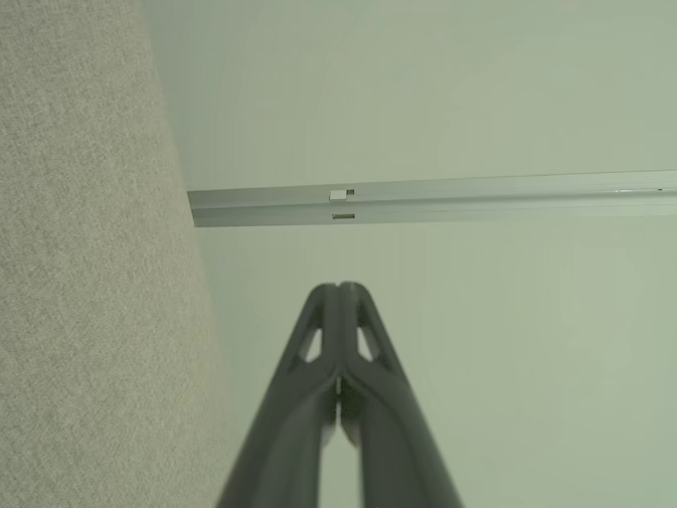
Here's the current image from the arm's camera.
Operator: Depth of point (100, 285) from the viewer (inches)? Number only.
Robot: 10.3
Operator: Given point (478, 288) and point (215, 451), return the one closer to the camera.
Robot: point (215, 451)
Operator: how far apart point (215, 451) and point (373, 132)
[inches] Number only.
Robot: 18.2
Operator: How far would I have to move to get from point (487, 108) to point (478, 288) in a straight line (inches)? Number only.
Robot: 11.1
Operator: Point (487, 108) further away than point (185, 483)? Write 1 for yes and 0 for no.
Robot: 1
Operator: Tell me the distance between the camera and point (676, 240). [inches] Number only.
Robot: 29.2
Operator: Point (100, 285) and point (676, 240): distance (inches)? Number only.
Robot: 31.5
